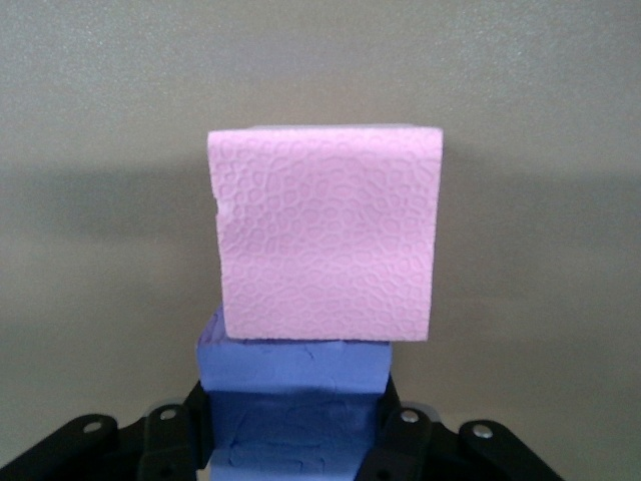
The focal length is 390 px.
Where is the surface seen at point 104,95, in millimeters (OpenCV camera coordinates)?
(-88, -60, 154)

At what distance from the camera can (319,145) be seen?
99 mm

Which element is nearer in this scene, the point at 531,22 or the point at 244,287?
the point at 244,287

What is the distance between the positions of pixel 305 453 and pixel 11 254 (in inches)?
6.37

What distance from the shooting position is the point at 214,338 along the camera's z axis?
116 mm

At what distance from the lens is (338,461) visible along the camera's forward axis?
0.125m

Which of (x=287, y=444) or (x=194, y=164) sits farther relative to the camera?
(x=194, y=164)

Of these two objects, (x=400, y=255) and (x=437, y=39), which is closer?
(x=400, y=255)

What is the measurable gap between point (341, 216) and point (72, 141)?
0.128m

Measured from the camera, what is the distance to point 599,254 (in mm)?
163

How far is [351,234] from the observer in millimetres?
106

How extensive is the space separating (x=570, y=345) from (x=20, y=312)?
26.1cm

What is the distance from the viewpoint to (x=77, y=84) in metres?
0.154

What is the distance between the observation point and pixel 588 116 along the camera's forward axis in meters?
0.147

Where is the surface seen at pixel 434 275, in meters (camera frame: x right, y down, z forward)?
(0.048, 0.013, 0.170)

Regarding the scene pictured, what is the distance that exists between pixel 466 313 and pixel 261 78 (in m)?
0.132

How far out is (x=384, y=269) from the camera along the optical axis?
10.8cm

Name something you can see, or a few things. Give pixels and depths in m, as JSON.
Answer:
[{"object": "purple block", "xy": [293, 400], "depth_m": 0.119}]
